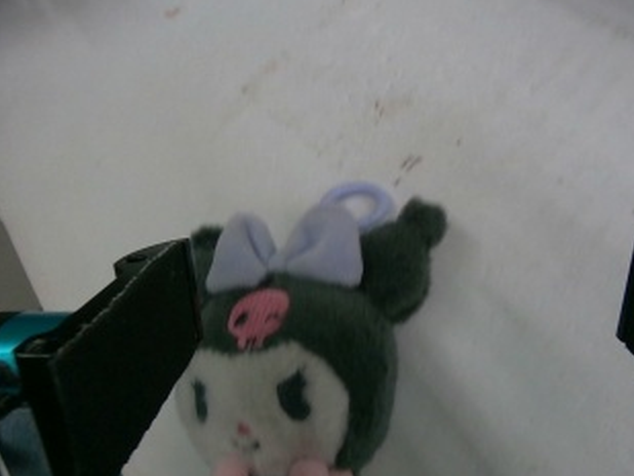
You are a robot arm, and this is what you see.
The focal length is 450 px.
The distance of the surface at (608, 278) from the surface at (247, 56) is about 20 cm.
The distance of the surface at (546, 156) from the surface at (325, 243) is about 9 cm.
The range from the camera to the surface at (247, 56) is 24 cm.
The surface at (589, 15) is farther from the camera than the surface at (325, 243) by 5 cm.
The surface at (349, 148) has a depth from the camera of 19 cm.
